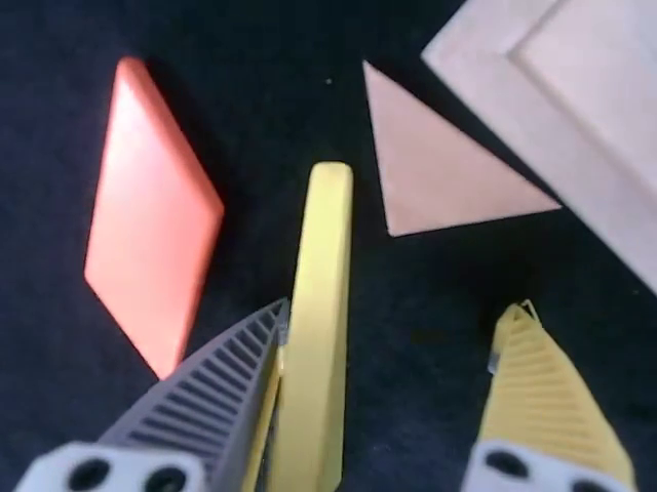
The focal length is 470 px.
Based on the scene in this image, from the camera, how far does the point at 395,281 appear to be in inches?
4.13

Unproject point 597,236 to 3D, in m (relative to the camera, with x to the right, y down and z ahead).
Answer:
(0.059, -0.001, 0.099)

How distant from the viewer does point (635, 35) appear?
0.082 m

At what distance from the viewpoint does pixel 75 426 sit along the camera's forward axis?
0.398ft

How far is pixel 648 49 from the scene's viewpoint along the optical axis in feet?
0.270

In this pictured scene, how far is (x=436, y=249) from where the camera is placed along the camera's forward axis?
10.1 cm

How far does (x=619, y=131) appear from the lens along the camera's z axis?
8.8cm

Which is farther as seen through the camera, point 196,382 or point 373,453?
point 373,453

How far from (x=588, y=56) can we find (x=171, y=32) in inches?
2.92

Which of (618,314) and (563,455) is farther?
(618,314)

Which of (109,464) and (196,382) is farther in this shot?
(196,382)

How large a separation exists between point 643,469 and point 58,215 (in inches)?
6.29

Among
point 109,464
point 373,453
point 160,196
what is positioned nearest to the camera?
point 109,464

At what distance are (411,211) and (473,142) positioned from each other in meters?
0.018

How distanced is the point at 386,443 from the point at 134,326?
7.2 cm

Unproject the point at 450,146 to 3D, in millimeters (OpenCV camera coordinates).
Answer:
(26, -18, 91)

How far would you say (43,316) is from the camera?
0.351 ft

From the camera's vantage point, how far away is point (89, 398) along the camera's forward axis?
0.384ft

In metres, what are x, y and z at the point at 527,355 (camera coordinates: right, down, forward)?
(0.042, 0.023, 0.094)

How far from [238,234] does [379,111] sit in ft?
0.127

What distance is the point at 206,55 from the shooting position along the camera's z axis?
0.085m

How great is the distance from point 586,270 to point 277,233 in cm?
6.8

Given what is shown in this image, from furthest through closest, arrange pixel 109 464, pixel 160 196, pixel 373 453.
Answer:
pixel 373 453
pixel 160 196
pixel 109 464
